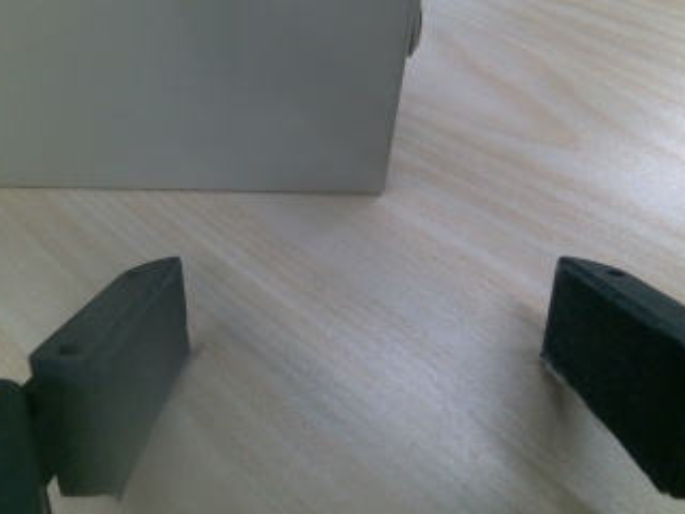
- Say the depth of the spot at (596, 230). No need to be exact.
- The distance between the lens and the spot at (596, 230) is 13 cm.
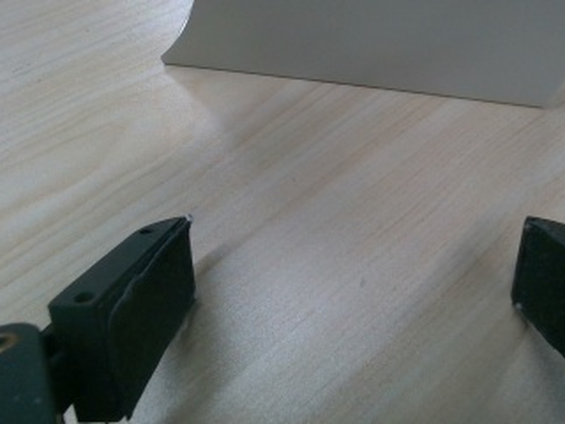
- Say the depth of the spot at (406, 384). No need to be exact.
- The distance between the lens and the spot at (406, 384) is 9 cm.
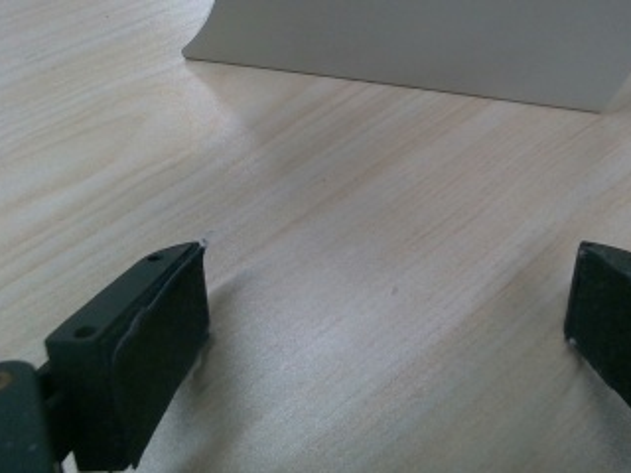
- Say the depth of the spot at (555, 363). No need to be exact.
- The distance between the lens and the spot at (555, 363) is 10 cm.
